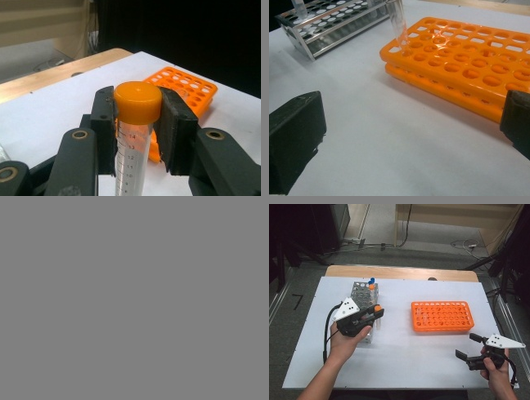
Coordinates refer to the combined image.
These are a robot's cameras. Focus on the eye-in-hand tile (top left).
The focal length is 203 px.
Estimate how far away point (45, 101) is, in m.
0.402
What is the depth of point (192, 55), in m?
1.197
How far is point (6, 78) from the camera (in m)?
1.726
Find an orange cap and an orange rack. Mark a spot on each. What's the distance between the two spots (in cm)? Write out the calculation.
Orange cap: at (138, 103), depth ≈ 9.0 cm
Orange rack: at (191, 84), depth ≈ 42.5 cm
Gap in the image plane ≈ 15.7 cm
Depth gap = 42.5 − 9.0 = 33.5 cm
Straight-line distance = √(gap in the image plane² + depth gap²) = √(15.7² + 33.5²) = 37.0 cm
